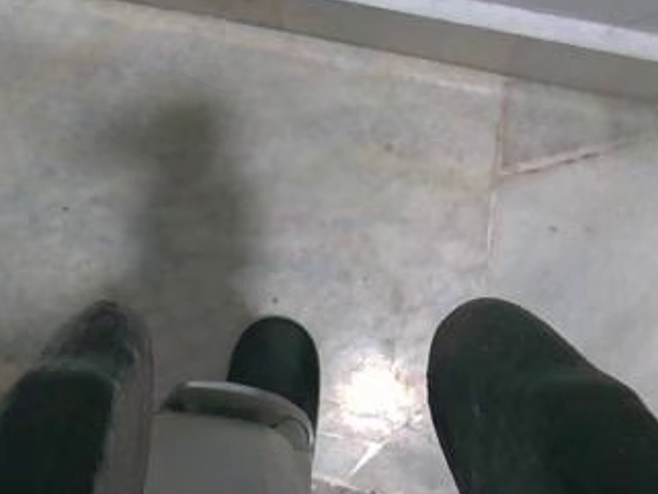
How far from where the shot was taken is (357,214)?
0.655 m

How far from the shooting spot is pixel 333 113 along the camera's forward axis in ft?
2.160

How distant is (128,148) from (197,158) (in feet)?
0.183

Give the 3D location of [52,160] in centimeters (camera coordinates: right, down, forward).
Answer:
(-21.9, -6.8, 64.3)

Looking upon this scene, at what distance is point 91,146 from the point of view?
2.117ft

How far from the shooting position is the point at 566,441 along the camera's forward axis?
7.1cm

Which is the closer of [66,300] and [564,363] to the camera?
[564,363]

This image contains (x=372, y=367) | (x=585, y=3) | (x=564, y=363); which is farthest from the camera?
(x=372, y=367)

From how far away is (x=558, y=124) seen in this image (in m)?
0.671

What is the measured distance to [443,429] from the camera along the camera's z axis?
3.91 inches

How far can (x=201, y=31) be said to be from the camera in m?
0.655

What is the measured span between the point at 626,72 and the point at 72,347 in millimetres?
602

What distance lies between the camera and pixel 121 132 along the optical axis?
64.7 centimetres

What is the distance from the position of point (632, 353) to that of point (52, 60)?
505 millimetres

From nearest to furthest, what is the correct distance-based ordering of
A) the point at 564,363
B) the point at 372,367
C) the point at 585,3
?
1. the point at 564,363
2. the point at 585,3
3. the point at 372,367

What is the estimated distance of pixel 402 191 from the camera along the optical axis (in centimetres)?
65.8

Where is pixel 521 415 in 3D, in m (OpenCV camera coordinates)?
(0.017, 0.015, 0.077)

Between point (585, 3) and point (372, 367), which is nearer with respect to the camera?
point (585, 3)

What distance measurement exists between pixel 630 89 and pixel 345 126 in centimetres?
20.9

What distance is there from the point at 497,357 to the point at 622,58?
21.98 inches

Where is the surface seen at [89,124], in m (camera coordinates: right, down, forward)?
(-0.190, -0.097, 0.646)

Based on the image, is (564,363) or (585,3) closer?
(564,363)

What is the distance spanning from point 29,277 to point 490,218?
0.363 m
